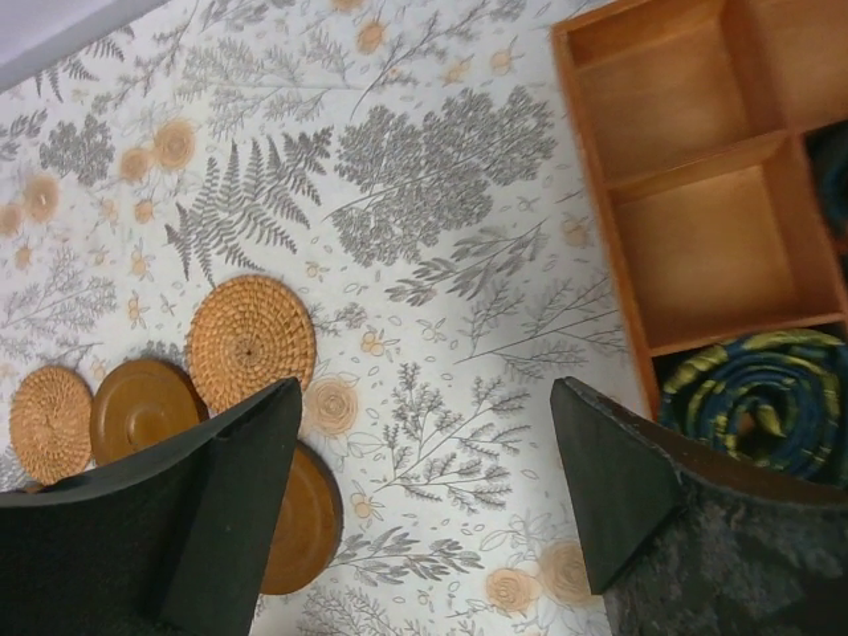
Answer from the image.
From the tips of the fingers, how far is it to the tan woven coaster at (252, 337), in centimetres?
24.8
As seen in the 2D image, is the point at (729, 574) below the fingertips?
yes
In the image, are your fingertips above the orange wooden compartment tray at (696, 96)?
no
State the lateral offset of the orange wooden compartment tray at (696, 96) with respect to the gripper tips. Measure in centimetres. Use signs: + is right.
14.6
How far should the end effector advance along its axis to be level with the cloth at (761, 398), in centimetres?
4.5
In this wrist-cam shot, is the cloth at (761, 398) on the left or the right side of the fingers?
right
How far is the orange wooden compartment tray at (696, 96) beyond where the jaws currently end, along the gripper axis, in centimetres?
19.4
